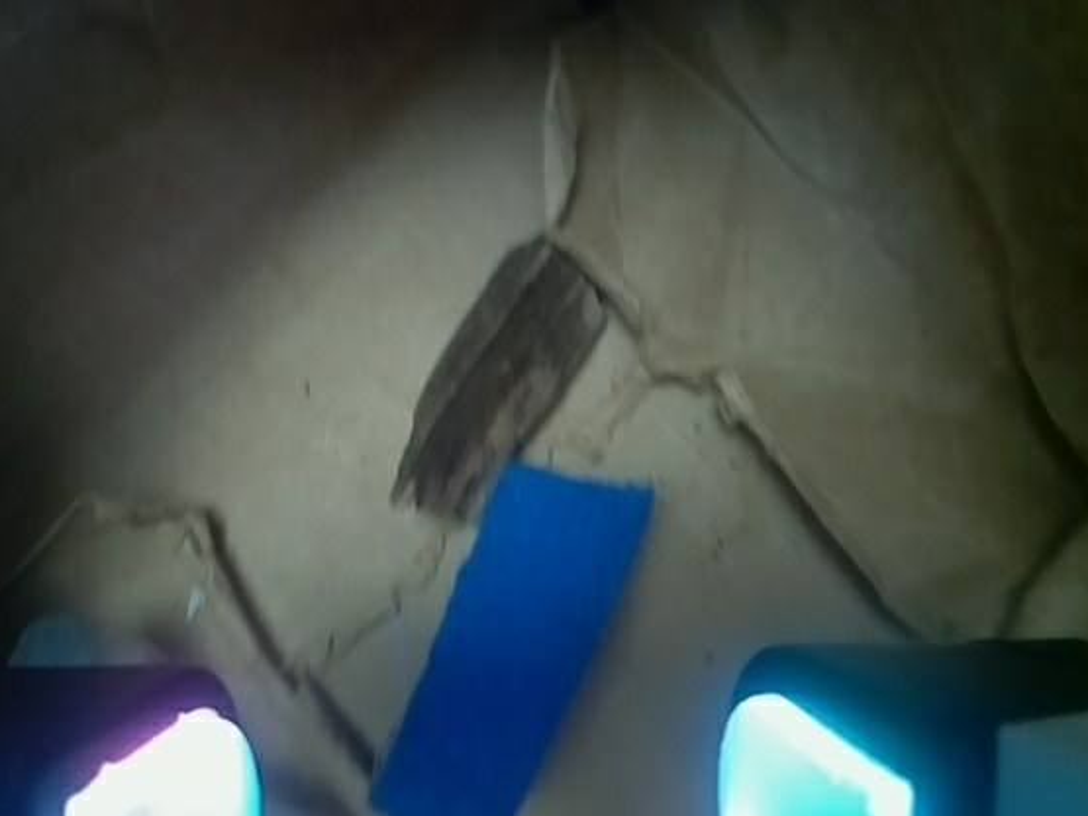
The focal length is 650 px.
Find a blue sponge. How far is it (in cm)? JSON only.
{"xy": [540, 587], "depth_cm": 12.2}
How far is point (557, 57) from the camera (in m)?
0.13
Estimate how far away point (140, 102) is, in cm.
11.2
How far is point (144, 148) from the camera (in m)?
0.12
